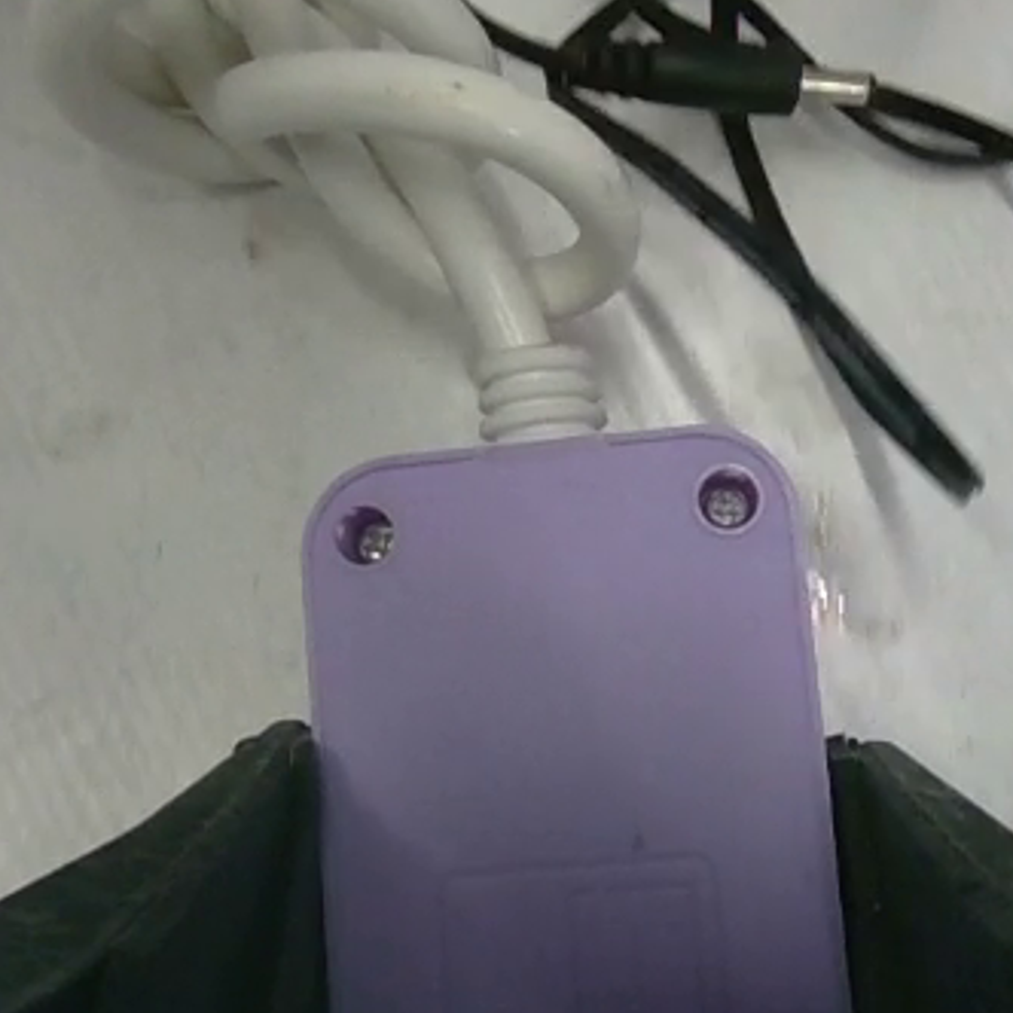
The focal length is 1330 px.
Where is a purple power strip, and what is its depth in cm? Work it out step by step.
Pixel: (578, 816)
Edges: (329, 918), (834, 876)
Size in pixels = sqrt((834 - 329)^2 + (918 - 876)^2) = 507 px
True size ≈ 4.8 cm
Depth = focal length * true size / size in pixels = 1330 * 4.8 / 507 = 12.6 cm
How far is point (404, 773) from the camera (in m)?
0.128
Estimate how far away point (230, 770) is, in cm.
12.4
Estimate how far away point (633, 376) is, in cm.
16.4
